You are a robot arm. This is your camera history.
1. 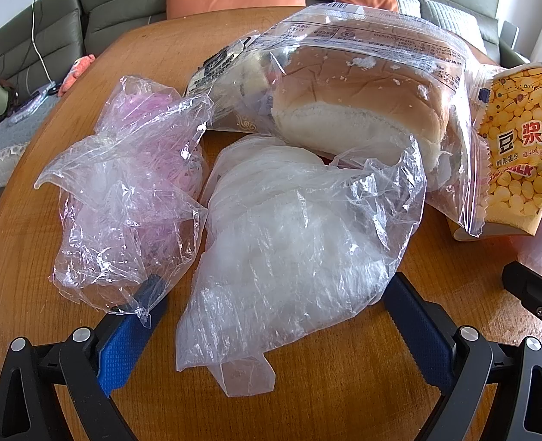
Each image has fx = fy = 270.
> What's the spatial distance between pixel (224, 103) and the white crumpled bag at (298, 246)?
9.5 centimeters
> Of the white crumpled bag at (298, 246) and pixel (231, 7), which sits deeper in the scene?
pixel (231, 7)
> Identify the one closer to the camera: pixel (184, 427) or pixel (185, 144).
pixel (184, 427)
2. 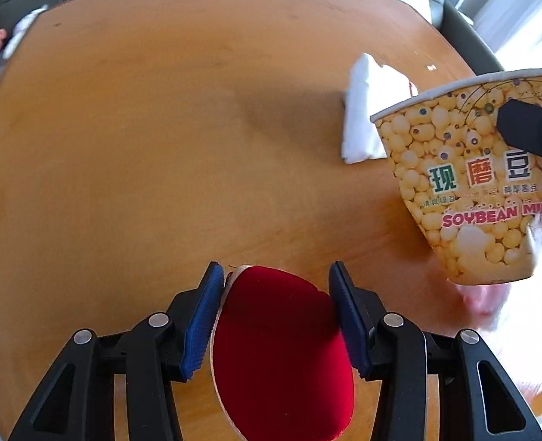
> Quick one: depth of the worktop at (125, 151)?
15.1 centimeters
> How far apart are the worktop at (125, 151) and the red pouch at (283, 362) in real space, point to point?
15.2 centimeters
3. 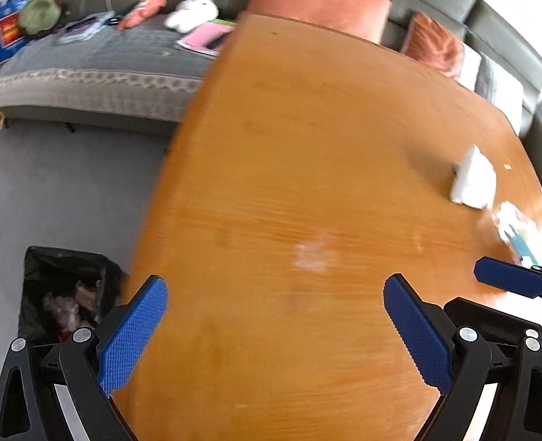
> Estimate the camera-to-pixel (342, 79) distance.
34.3 centimeters
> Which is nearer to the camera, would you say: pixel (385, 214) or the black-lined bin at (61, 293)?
pixel (385, 214)
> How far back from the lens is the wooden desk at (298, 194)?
24.2 centimeters
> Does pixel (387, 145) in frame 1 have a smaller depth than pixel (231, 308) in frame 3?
yes
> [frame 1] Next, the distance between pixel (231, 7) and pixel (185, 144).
92.4 centimeters
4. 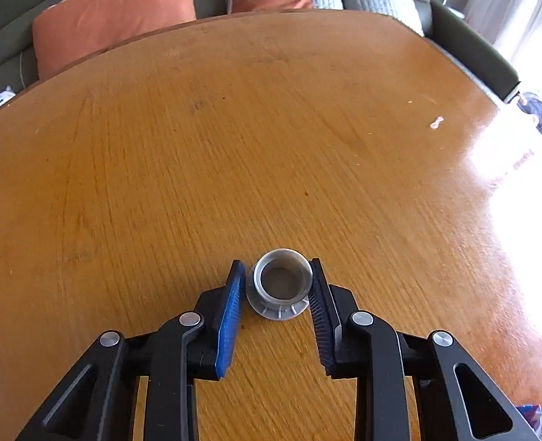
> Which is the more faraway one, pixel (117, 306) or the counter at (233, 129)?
the counter at (233, 129)
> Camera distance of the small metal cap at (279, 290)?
11.3 centimeters
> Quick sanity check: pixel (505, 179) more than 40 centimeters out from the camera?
no
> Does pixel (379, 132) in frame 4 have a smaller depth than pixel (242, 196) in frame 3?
yes
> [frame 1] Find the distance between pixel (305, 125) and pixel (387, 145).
3.4 centimeters
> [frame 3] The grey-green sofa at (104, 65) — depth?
63.1 centimeters
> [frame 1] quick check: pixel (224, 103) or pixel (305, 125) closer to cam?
pixel (305, 125)
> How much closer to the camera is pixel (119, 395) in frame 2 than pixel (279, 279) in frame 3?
10.1 centimeters
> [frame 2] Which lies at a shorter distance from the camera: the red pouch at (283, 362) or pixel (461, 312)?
the red pouch at (283, 362)
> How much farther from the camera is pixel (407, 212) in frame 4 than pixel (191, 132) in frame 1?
2.2 centimeters
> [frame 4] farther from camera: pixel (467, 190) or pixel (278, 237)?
pixel (467, 190)
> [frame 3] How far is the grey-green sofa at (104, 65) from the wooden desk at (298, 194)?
83.9 centimeters
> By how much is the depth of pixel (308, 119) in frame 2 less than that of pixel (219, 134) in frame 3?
6.7 centimeters
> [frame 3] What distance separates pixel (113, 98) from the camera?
66.8 centimeters
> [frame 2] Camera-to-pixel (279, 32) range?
22.5 centimeters
